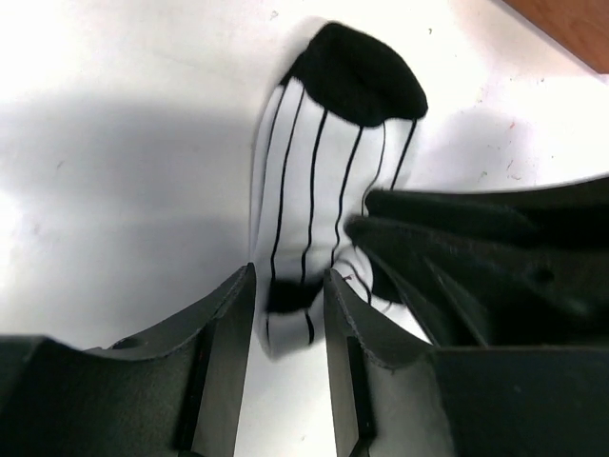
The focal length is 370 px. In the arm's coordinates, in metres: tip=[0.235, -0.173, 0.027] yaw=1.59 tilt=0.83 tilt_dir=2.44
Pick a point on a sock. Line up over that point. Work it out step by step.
Sock: pixel (337, 130)
Where the gripper would land: (267, 262)
Error right in the image ≈ 0.033 m
Error up in the image ≈ 0.055 m
Image right, in the arm's axes = (cos(yaw), sin(yaw)) = (cos(1.59), sin(1.59)) = (-0.019, 1.000)
Image up, in the arm's axes = (-sin(yaw), cos(yaw)) = (-1.000, -0.019)
Move = error right · image right + error up · image up = 0.033 · (-0.019, 1.000) + 0.055 · (-1.000, -0.019) = (-0.056, 0.032) m
Goal = tip + move = (0.235, -0.173) + (-0.056, 0.032) = (0.179, -0.141) m
Length of the move = √((-0.056)² + 0.032²) = 0.064 m
Lined up to begin with (within 0.02 m)? 0.064 ≥ 0.02, so no
